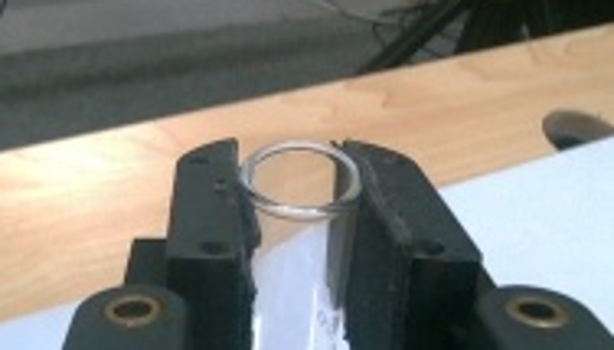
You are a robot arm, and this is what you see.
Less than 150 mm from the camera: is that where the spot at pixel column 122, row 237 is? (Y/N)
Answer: N.
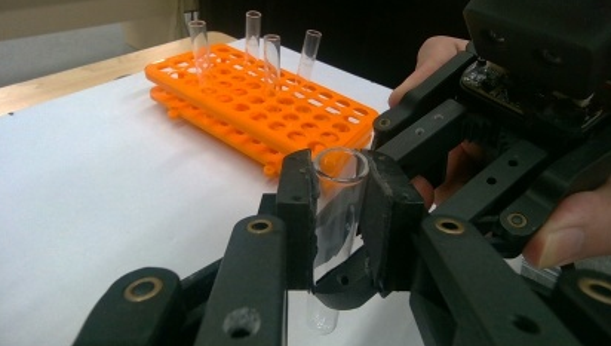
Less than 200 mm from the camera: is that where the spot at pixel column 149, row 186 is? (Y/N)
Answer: N.
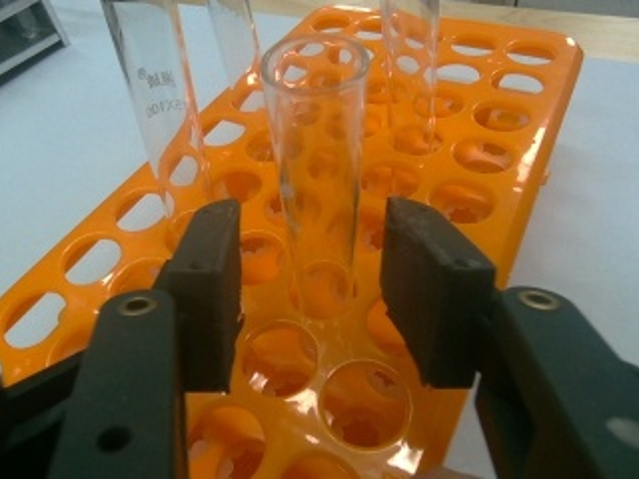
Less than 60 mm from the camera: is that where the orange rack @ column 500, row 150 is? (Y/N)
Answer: N.
